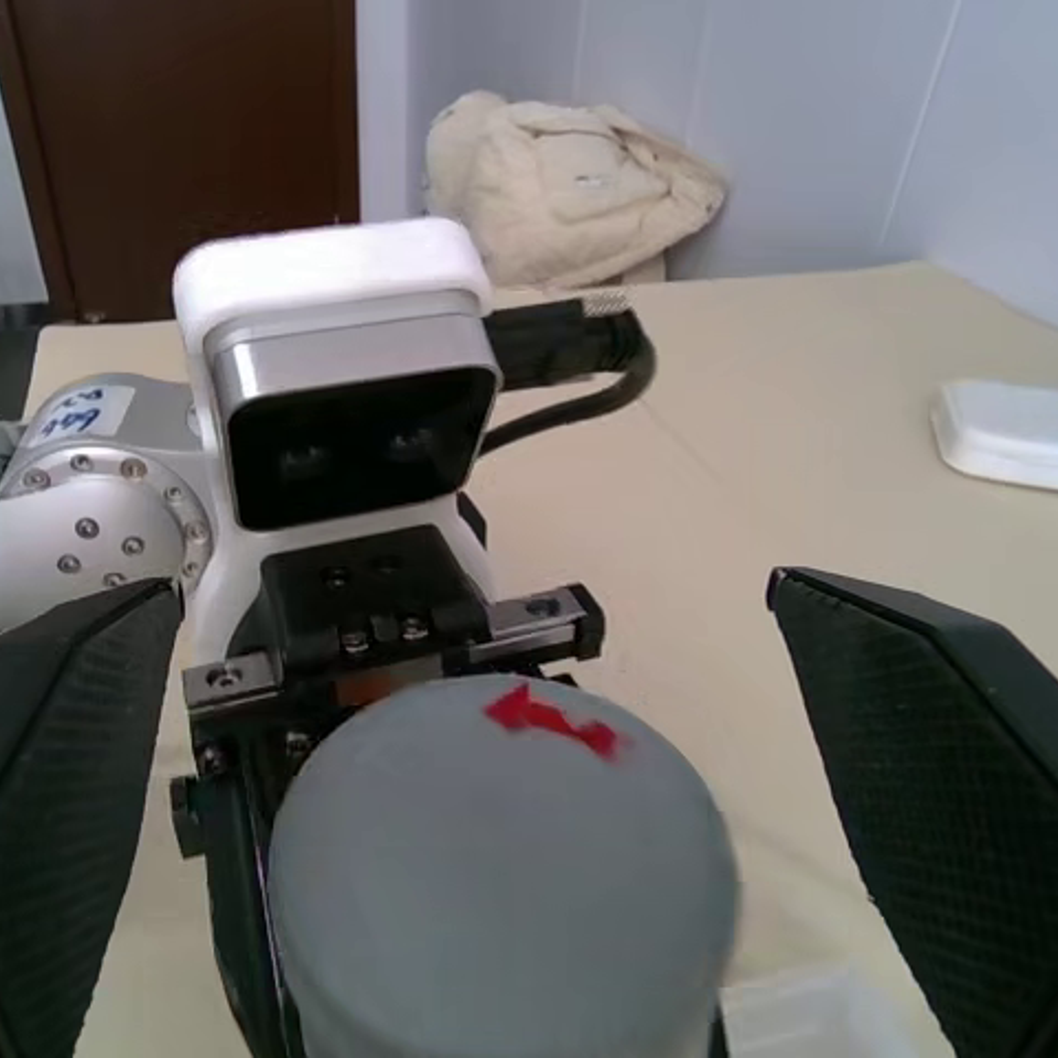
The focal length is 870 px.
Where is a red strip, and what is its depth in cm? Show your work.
Position in the image: (516, 710)
Edges: (500, 697), (613, 757)
Apparent size = sqrt((613 - 500)^2 + (757 - 697)^2) = 128 px
True size: about 1.3 cm
Distance from the camera = focal length * true size / apparent size = 870 * 1.3 / 128 = 8.8 cm
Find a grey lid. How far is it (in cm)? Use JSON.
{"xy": [497, 887], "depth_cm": 7.6}
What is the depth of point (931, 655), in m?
0.074
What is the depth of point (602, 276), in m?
1.118
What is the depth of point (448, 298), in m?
0.129
